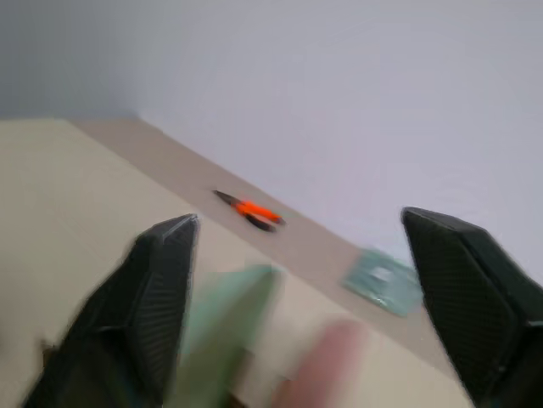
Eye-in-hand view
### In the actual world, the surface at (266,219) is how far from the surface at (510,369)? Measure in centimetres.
59.8 cm

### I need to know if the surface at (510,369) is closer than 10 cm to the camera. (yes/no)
yes

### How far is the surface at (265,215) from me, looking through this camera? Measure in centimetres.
65.7 cm

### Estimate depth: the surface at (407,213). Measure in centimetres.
9.8 cm

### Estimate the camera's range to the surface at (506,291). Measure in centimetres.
6.0 cm

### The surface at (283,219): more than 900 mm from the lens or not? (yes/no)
no

